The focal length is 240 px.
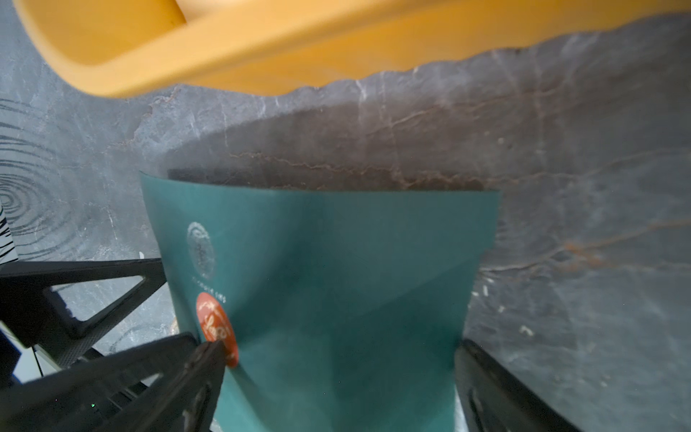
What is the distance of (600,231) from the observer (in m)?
0.071

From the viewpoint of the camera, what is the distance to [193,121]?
5.45 inches

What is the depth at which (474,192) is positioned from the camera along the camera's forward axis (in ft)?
0.268

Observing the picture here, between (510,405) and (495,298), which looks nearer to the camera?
(510,405)

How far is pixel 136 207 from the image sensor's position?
0.605 feet

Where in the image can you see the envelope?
[337, 279]

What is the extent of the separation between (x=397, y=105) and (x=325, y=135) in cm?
3.2

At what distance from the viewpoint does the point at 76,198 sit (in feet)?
0.755

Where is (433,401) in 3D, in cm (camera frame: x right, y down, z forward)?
(3.8, 7.0, 9.7)

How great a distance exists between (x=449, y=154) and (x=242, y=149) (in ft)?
0.327

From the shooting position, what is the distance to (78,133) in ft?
0.669

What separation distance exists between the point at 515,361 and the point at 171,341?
142 mm

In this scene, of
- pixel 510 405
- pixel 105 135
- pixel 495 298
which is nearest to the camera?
pixel 510 405

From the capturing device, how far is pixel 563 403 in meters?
0.084

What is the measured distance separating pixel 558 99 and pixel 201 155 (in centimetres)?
16.1

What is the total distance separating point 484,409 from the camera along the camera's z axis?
80 millimetres

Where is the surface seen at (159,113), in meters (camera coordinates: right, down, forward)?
(-0.112, -0.059, 0.151)

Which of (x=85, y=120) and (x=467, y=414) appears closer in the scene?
(x=467, y=414)
